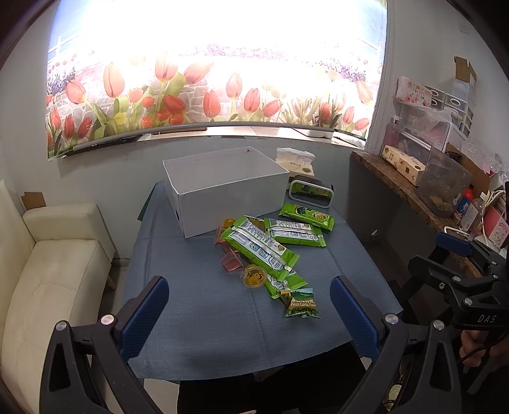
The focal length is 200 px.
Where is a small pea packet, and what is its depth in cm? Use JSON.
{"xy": [304, 214], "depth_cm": 51.9}
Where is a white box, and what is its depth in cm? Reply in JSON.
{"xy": [211, 187], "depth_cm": 39.6}
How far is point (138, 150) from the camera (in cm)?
63.9
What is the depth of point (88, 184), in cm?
65.0
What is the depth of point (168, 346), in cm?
24.8
